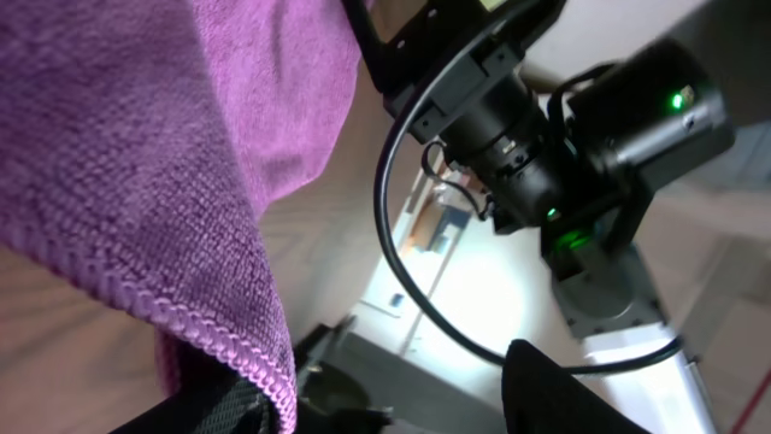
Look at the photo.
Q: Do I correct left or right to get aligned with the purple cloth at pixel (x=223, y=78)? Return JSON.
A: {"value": "left"}
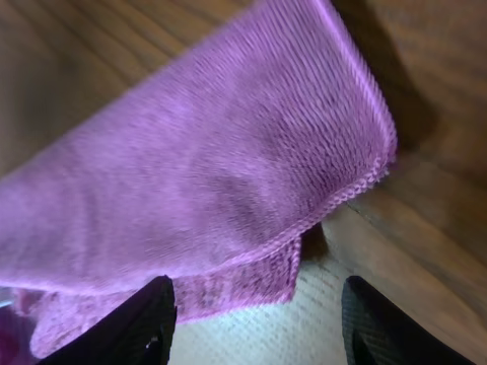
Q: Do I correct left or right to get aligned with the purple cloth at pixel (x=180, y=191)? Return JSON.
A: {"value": "left"}
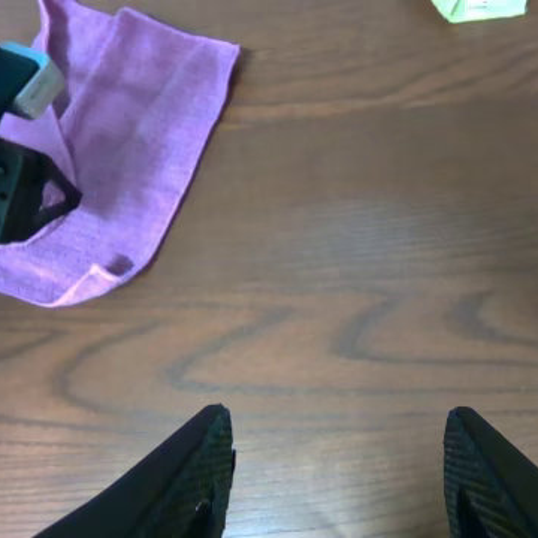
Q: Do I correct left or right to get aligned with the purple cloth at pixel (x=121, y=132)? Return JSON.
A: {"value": "left"}
